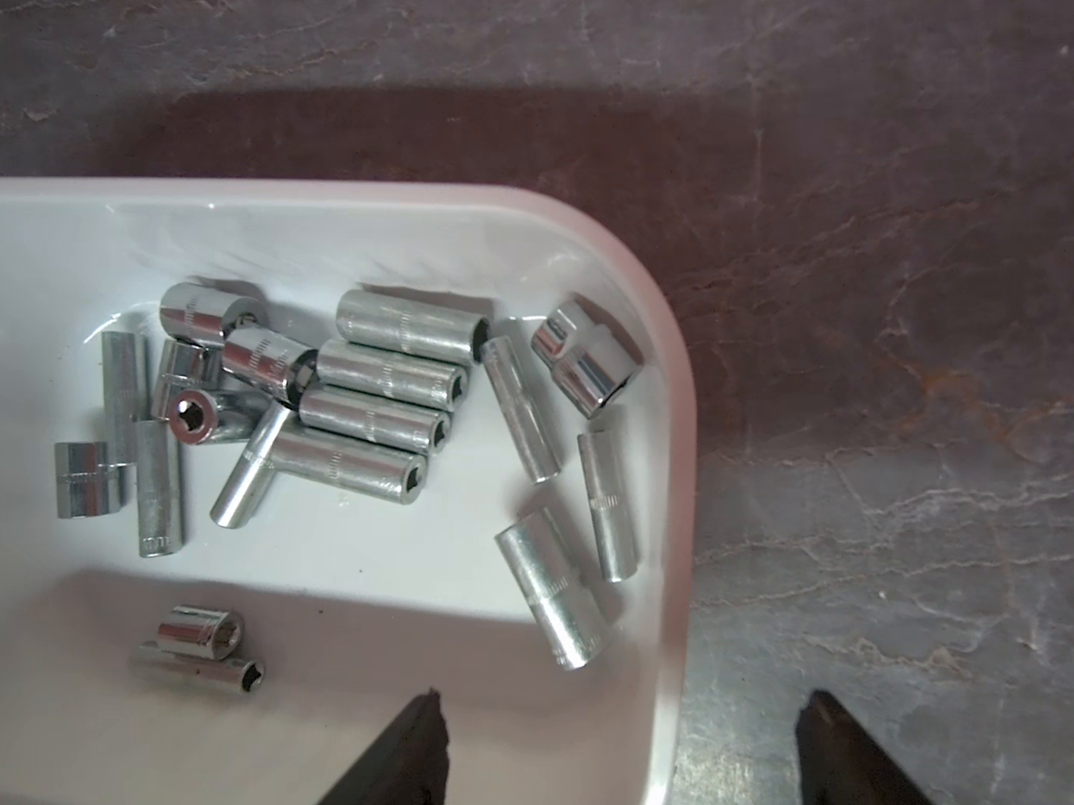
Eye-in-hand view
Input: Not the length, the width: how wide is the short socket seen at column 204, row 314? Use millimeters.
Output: 19 millimeters
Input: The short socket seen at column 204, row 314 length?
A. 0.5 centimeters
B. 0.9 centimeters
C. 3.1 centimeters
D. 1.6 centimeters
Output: C.
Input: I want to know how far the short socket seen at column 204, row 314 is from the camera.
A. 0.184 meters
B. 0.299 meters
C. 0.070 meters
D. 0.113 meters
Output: A.
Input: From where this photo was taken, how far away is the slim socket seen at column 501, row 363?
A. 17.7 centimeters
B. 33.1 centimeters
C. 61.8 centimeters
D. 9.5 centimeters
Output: A.
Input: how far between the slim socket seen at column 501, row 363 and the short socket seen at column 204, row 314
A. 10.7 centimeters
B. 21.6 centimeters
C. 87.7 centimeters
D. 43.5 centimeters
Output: A.
